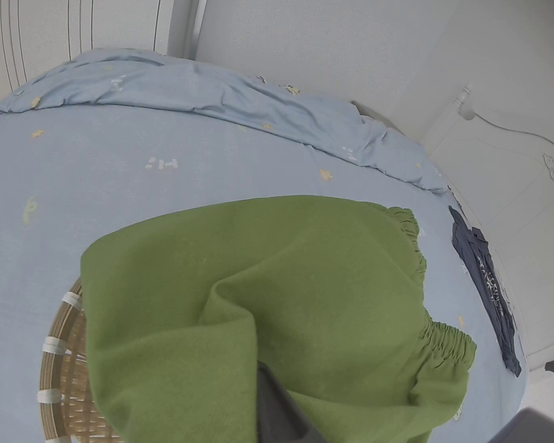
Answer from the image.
Along the viewing direction, how far away is pixel 180,90?
A) 10.2 inches
B) 40.9 inches
C) 25.7 inches
D) 16.2 inches
-> D)
Estimate the distance from the camera to pixel 400,153.
A) 16.3 inches
B) 28.1 inches
-> B)
Tell me the distance between pixel 244,130 and pixel 154,72.
A) 10.6 inches
B) 35.2 inches
C) 19.3 inches
D) 64.2 inches
-> A)
Tell me the distance from the camera to pixel 341,135.
A) 22.6 inches
B) 4.8 inches
C) 10.4 inches
-> A)
